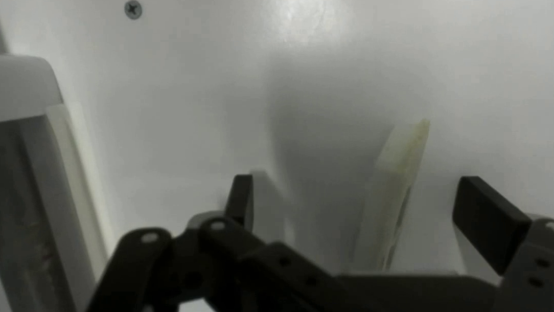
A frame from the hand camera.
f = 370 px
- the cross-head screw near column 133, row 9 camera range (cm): 16.2
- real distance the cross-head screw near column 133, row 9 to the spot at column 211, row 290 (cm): 12.1
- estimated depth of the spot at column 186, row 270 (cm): 11.2
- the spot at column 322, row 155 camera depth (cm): 16.4
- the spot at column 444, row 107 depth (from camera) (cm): 15.2
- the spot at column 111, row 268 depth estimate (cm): 9.5
